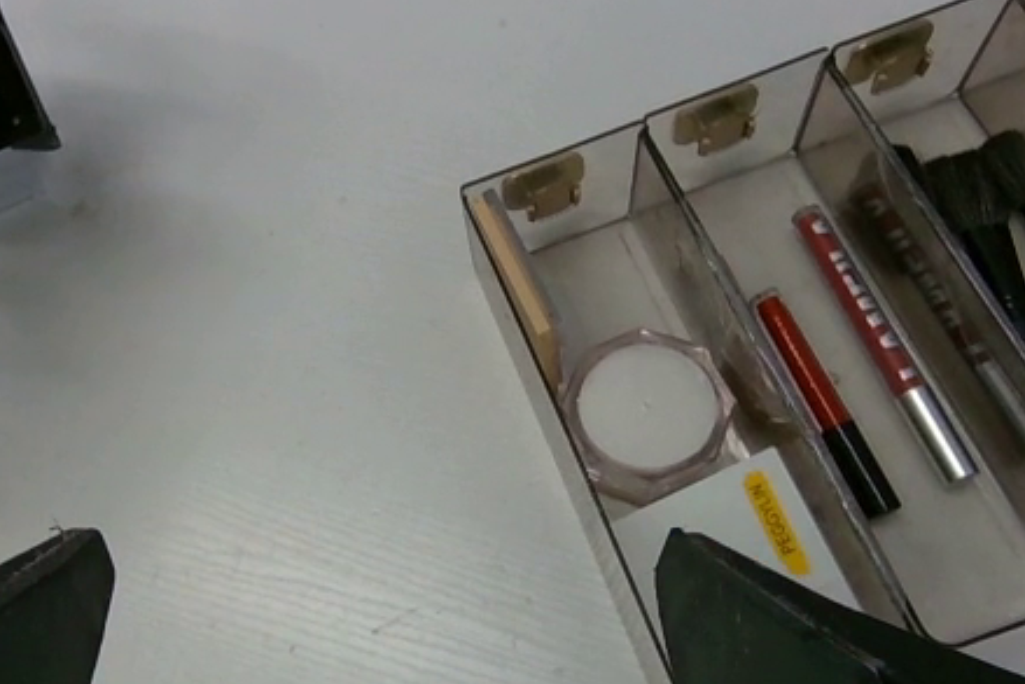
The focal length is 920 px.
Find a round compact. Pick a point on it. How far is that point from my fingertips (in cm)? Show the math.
Where the fingertips would meet: at (377, 550), depth ≈ 14.9 cm
Round compact: at (647, 407), depth ≈ 36.2 cm
Forward = object depth - fingertip depth = 36.2 - 14.9 = 21.3 cm
Right of the fingertips ≈ 10.6 cm
Down from the fingertips ≈ -2.6 cm
Distance = sqrt(forward^2 + right^2 + down^2) = sqrt(21.3^2 + 10.6^2 + (-2.6)^2) = 23.9 cm
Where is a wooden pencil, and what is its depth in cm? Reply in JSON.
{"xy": [512, 274], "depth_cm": 35.1}
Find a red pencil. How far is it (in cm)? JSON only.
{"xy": [827, 405], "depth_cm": 36.7}
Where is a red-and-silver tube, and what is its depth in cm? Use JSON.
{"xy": [888, 344], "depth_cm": 36.9}
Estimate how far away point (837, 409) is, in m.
0.366
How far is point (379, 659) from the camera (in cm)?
37.4
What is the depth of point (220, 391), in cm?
43.2
